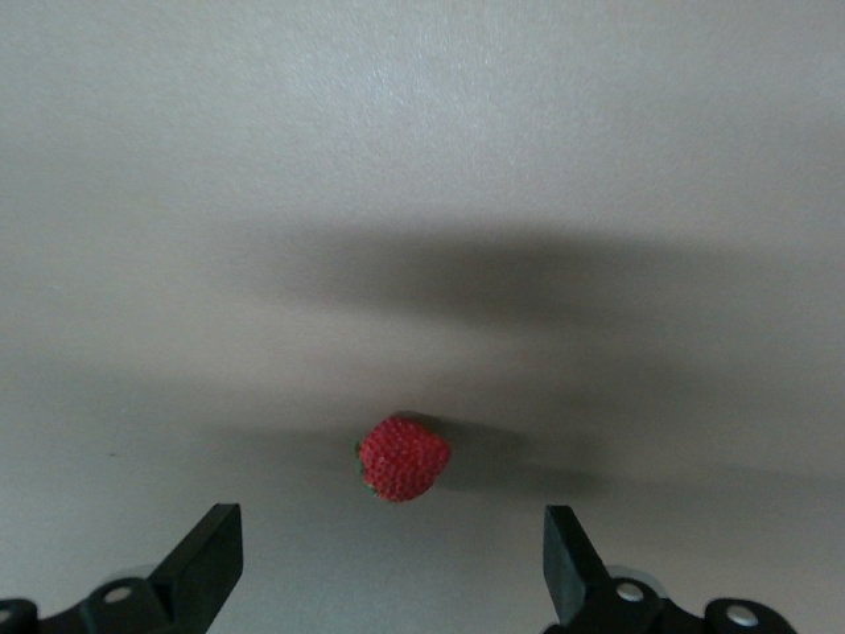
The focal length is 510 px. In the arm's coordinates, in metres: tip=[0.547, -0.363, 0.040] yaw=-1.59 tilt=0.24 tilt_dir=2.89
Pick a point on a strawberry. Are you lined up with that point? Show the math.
Strawberry: pixel (403, 456)
Where the gripper would land: (401, 475)
Gap right in the image: about 0.001 m
Gap up in the image: about 0.006 m
Image right, in the arm's axes = (cos(yaw), sin(yaw)) = (cos(-1.59), sin(-1.59)) = (-0.019, -1.000)
Image up, in the arm's axes = (-sin(yaw), cos(yaw)) = (1.000, -0.019)
Move = gap right * image right + gap up * image up = 0.001 * (-0.019, -1.000) + 0.006 * (1.000, -0.019) = (0.006, -0.001) m
Goal = tip + move = (0.547, -0.363) + (0.006, -0.001) = (0.553, -0.364) m
Distance to move = sqrt(0.006^2 + (-0.001)^2) = 0.006 m
Lined up (within 0.02 m)? 0.006 < 0.02, so yes
